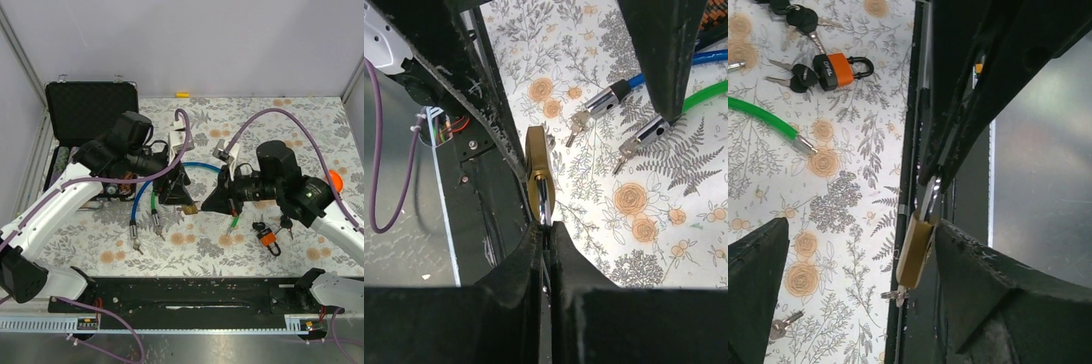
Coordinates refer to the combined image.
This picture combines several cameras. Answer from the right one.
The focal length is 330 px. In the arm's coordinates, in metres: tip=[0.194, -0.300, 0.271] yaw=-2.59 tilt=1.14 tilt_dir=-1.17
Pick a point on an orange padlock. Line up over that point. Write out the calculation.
Orange padlock: pixel (833, 70)
Where the gripper would land: (797, 251)
Error right in the image: about 0.032 m
Error up in the image: about 0.229 m
Image right, in the arm's axes = (cos(yaw), sin(yaw)) = (cos(-2.59), sin(-2.59)) = (-0.852, -0.524)
Image up, in the arm's axes = (-sin(yaw), cos(yaw)) = (0.524, -0.852)
Move = error right * image right + error up * image up = 0.032 * (-0.852, -0.524) + 0.229 * (0.524, -0.852) = (0.093, -0.212) m
Goal = tip + move = (0.194, -0.300) + (0.093, -0.212) = (0.287, -0.512) m
Length of the move = sqrt(0.093^2 + (-0.212)^2) = 0.232 m
Lined up already (within 0.02 m)? 0.232 >= 0.02, so no
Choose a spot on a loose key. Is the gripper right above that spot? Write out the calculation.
Loose key: pixel (782, 326)
Where the gripper would land: (797, 251)
Error right in the image: about -0.013 m
Error up in the image: about -0.084 m
Image right, in the arm's axes = (cos(yaw), sin(yaw)) = (cos(-2.59), sin(-2.59)) = (-0.852, -0.524)
Image up, in the arm's axes = (-sin(yaw), cos(yaw)) = (0.524, -0.852)
Move = error right * image right + error up * image up = -0.013 * (-0.852, -0.524) + (-0.084) * (0.524, -0.852) = (-0.033, 0.078) m
Goal = tip + move = (0.194, -0.300) + (-0.033, 0.078) = (0.161, -0.222) m
Length of the move = sqrt((-0.033)^2 + 0.078^2) = 0.085 m
Lined up (within 0.02 m)? 0.085 >= 0.02, so no
